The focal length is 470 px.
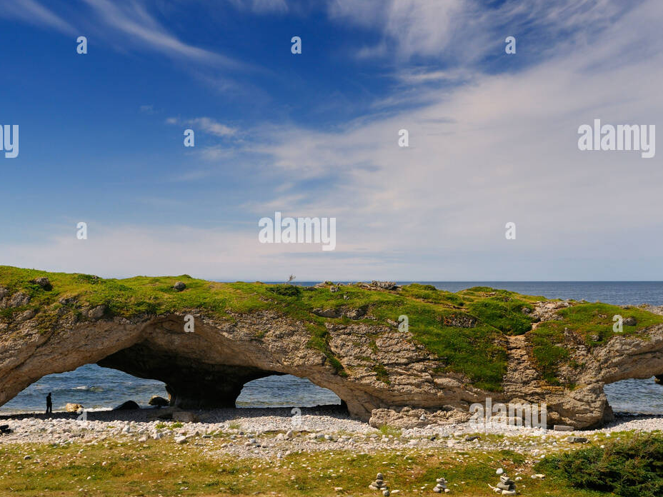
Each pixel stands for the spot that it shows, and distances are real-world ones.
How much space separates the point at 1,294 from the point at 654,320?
131 ft

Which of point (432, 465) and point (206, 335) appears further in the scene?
point (206, 335)

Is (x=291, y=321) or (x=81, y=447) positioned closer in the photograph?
(x=81, y=447)

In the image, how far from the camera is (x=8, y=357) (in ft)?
87.2

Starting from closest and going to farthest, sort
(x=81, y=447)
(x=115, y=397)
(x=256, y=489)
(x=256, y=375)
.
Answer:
1. (x=256, y=489)
2. (x=81, y=447)
3. (x=256, y=375)
4. (x=115, y=397)

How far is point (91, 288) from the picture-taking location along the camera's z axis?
2935 cm

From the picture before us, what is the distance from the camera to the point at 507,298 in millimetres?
36307

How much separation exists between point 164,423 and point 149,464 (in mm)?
7104

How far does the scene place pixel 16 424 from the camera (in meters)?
26.0

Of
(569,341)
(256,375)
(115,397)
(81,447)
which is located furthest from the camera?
(115,397)

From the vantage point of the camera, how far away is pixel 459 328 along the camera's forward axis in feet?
100

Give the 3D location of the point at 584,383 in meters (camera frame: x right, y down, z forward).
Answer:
(14.58, 7.90, 28.27)

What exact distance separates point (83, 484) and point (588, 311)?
2970 centimetres

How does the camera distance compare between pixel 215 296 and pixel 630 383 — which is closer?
pixel 215 296

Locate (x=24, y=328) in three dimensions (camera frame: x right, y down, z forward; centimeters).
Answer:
(-1869, 493, 2718)

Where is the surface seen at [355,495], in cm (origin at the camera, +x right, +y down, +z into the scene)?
(84, 902, 1694)

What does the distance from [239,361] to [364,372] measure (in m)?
8.46

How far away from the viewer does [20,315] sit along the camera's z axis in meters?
27.5

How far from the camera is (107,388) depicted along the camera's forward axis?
4854 cm

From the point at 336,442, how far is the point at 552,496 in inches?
404

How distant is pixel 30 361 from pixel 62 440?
703 centimetres

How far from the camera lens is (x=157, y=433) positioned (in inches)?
960

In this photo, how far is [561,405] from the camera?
2781 centimetres
